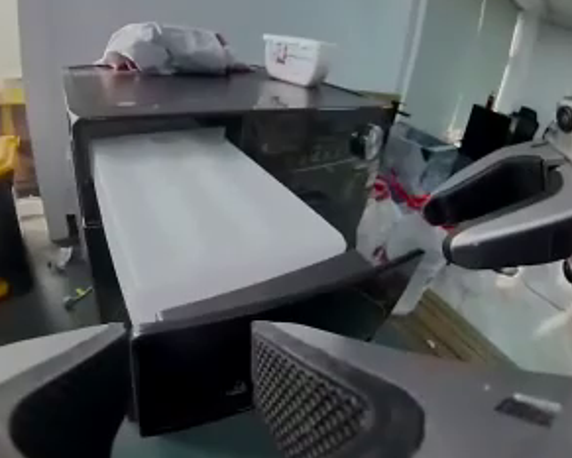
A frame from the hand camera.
The distance from the camera to point <213, 77> comes out to 0.538 m.
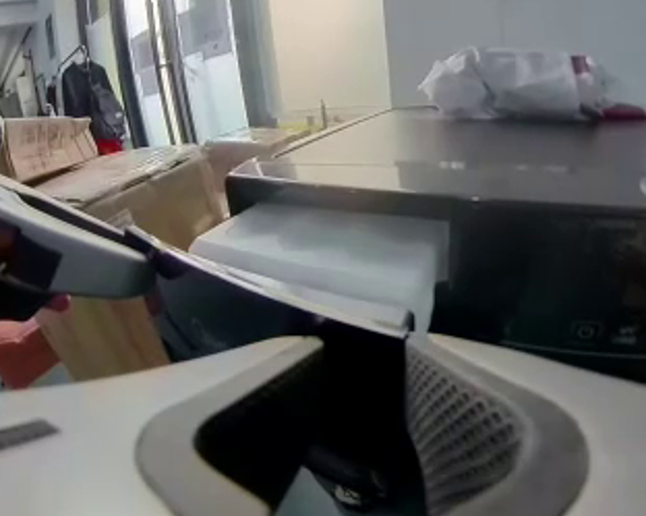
The distance from the camera to point <446, 110> comes out to 0.372 m.
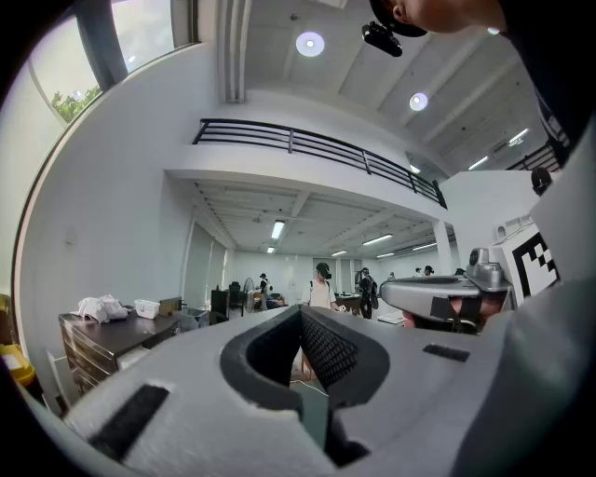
The distance from the camera to point <252, 139> comes out to 1.937 m.
